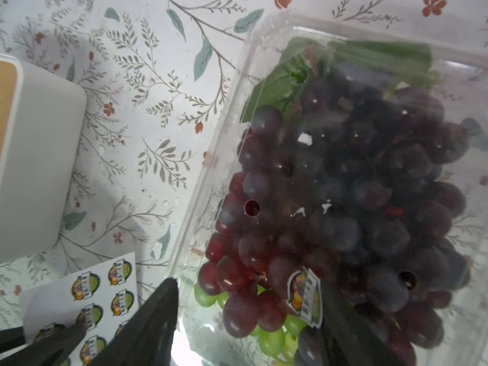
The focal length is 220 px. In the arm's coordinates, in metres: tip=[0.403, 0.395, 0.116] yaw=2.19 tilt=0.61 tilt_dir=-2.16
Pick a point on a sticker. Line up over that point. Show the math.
Sticker: pixel (304, 296)
Going straight down, the gripper lands at: (258, 271)
Error right in the image ≈ 0.025 m
Error up in the image ≈ -0.007 m
Image right, in the arm's axes = (cos(yaw), sin(yaw)) = (cos(2.19), sin(2.19)) = (-0.580, 0.814)
Image up, in the arm's axes = (-sin(yaw), cos(yaw)) = (-0.814, -0.580)
Move = error right × image right + error up × image up = 0.025 × (-0.580, 0.814) + (-0.007) × (-0.814, -0.580) = (-0.009, 0.024) m
Goal = tip + move = (0.403, 0.395) + (-0.009, 0.024) = (0.394, 0.419) m
Length of the move = √((-0.009)² + 0.024²) = 0.026 m
Lined up before moving (within 0.02 m)? 0.026 ≥ 0.02, so no
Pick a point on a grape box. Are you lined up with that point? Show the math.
Grape box: pixel (373, 181)
Going straight down, the gripper lands at: (258, 271)
Error right in the image ≈ 0.057 m
Error up in the image ≈ 0.047 m
Image right, in the arm's axes = (cos(yaw), sin(yaw)) = (cos(2.19), sin(2.19)) = (-0.580, 0.814)
Image up, in the arm's axes = (-sin(yaw), cos(yaw)) = (-0.814, -0.580)
Move = error right × image right + error up × image up = 0.057 × (-0.580, 0.814) + 0.047 × (-0.814, -0.580) = (-0.071, 0.019) m
Goal = tip + move = (0.403, 0.395) + (-0.071, 0.019) = (0.332, 0.414) m
Length of the move = √((-0.071)² + 0.019²) = 0.073 m
Lined up (within 0.02 m)? 0.073 ≥ 0.02, so no
